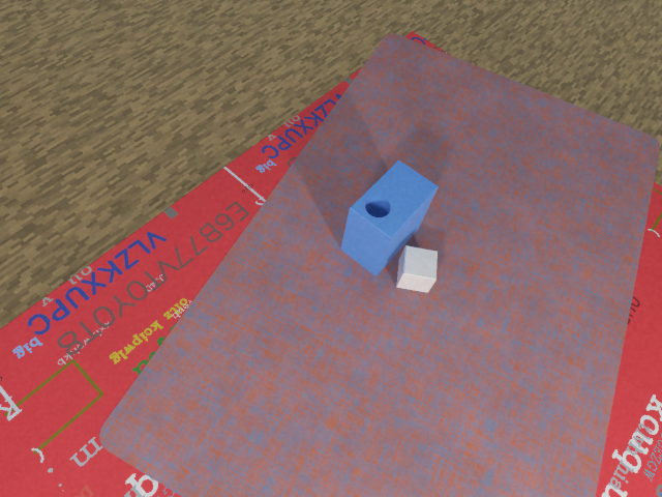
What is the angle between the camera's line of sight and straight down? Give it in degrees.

29°

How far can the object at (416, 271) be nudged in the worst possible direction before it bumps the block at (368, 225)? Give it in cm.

0.5 cm

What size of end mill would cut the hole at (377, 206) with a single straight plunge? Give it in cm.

1.9 cm

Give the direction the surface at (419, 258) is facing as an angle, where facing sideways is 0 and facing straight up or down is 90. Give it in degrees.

90°

